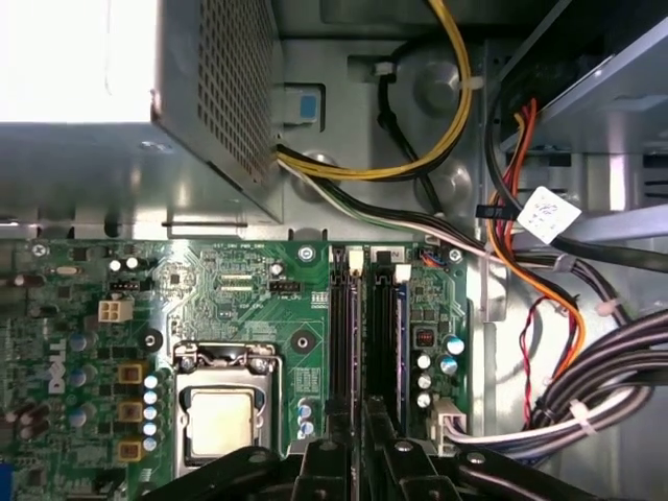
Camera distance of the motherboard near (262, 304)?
I'd estimate 20.2 cm.

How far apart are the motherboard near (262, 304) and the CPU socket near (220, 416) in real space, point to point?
5.6 cm

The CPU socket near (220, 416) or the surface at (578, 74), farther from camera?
Farther: the CPU socket near (220, 416)

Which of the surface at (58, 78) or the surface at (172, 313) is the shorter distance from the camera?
It's the surface at (58, 78).

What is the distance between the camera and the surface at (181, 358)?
Approximately 19.8 cm.

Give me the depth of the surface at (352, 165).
Depth: 21.5 cm.

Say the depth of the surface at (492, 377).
Somewhere near 21.1 cm.

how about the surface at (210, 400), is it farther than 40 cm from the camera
nope

